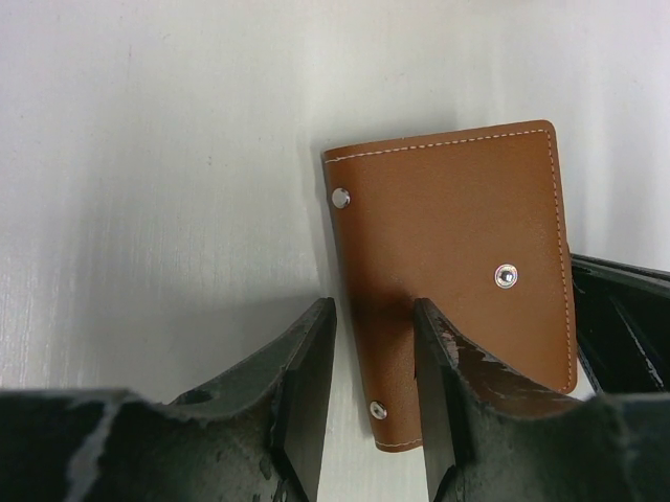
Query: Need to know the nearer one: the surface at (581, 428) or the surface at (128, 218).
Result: surface at (581, 428)
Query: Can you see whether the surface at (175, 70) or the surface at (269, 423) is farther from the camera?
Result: surface at (175, 70)
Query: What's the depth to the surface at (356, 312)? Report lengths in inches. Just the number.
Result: 6.0
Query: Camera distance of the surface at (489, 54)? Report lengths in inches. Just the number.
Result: 7.8
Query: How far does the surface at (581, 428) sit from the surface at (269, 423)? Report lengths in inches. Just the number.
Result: 1.7
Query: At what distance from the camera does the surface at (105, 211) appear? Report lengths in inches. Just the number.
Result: 4.8
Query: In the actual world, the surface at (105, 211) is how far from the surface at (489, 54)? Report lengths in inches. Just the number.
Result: 6.7
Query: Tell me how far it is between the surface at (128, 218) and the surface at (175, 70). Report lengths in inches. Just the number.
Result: 1.7
